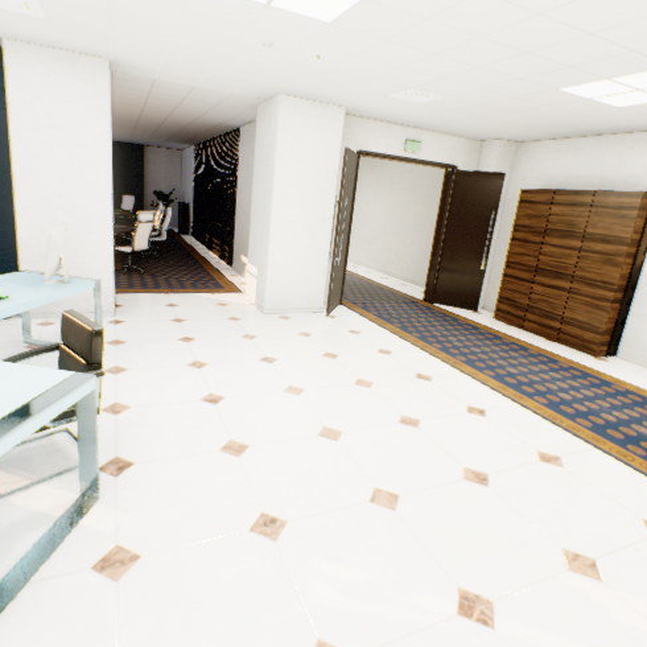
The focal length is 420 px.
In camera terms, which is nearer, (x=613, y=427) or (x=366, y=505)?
(x=366, y=505)

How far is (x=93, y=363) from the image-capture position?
2485 millimetres

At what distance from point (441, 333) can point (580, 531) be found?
12.5 feet

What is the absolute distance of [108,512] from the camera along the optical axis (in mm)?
2272

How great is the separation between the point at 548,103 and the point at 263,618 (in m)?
5.45

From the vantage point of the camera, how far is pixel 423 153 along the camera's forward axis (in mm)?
7088

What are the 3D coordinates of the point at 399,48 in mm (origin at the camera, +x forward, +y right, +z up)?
(3440, 624, 2297)

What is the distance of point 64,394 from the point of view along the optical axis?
1926 millimetres

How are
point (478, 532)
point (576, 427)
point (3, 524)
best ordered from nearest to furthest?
point (3, 524) → point (478, 532) → point (576, 427)

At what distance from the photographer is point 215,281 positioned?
794 centimetres

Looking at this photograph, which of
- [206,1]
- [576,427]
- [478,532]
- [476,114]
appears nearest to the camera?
[478,532]

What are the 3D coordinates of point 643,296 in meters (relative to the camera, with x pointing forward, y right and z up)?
(5.79, 4.25, 0.38)

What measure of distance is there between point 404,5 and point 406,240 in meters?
7.68

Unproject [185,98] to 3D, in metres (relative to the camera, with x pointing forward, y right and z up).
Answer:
(6.22, -2.12, 3.45)

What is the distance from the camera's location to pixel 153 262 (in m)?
9.19

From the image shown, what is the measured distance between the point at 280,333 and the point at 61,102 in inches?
142

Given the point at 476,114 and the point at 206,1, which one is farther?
the point at 476,114

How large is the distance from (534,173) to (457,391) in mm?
4761

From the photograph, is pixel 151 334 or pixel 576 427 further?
pixel 151 334

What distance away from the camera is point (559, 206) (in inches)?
248

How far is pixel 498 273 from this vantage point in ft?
25.8

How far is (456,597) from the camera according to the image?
206 centimetres

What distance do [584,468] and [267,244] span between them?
448 centimetres
